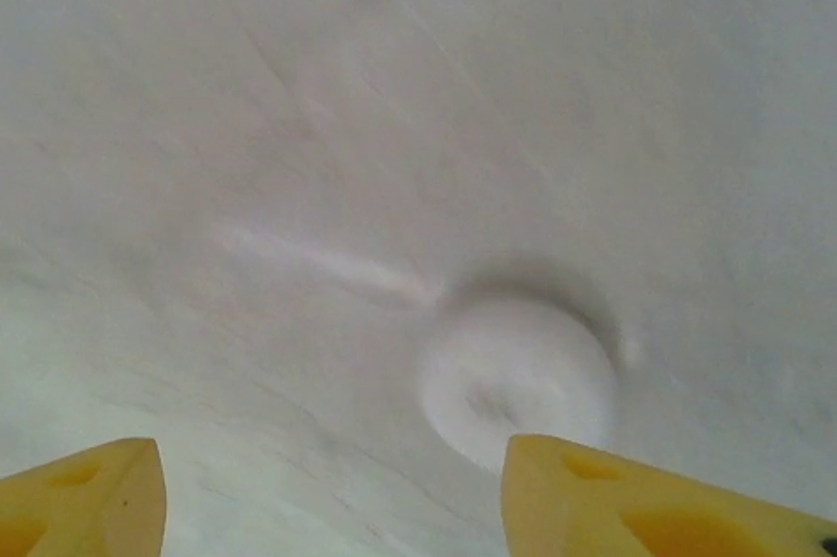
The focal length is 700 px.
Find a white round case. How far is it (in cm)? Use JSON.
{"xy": [517, 379], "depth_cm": 16.5}
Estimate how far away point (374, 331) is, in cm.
20.3
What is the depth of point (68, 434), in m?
0.283
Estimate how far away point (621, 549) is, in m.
0.062
